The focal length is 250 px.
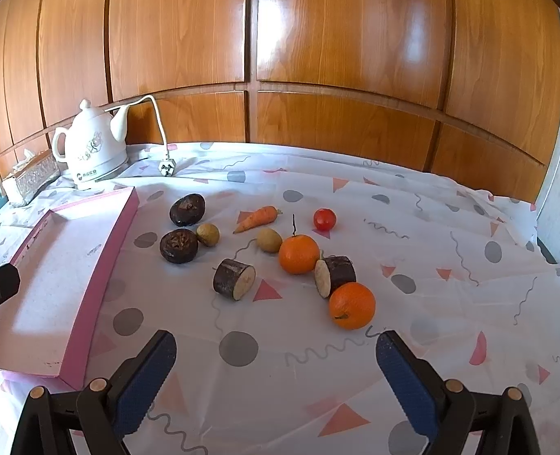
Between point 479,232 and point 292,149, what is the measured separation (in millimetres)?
383

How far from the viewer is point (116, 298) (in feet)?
0.65

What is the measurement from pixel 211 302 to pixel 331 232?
0.17 m

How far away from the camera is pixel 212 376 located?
0.15 meters

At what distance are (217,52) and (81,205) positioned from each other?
0.38m

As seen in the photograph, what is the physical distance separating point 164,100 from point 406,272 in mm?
576

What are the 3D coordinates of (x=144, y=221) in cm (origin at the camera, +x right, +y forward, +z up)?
(-18.4, 30.7, 1.2)

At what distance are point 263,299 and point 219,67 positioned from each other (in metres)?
0.46

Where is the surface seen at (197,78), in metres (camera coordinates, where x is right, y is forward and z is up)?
(-0.170, 0.444, 0.321)

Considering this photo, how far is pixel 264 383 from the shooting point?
15.0 centimetres

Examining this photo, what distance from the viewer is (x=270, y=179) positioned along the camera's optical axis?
389 millimetres

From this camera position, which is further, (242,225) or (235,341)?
(242,225)

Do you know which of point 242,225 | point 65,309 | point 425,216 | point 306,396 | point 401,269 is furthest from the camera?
point 425,216

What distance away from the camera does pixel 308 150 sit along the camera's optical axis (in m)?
0.49

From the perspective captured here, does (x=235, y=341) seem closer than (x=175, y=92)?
Yes

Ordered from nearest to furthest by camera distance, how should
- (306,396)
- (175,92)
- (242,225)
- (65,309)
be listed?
(306,396), (65,309), (242,225), (175,92)

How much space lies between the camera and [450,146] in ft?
1.40

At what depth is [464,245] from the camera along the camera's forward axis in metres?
0.27

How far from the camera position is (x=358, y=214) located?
0.35 meters

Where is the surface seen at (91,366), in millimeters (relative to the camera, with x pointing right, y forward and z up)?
(-155, 136, -107)

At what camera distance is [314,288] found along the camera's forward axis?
23.1 cm

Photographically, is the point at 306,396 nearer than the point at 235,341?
Yes

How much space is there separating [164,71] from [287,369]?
59.7 cm
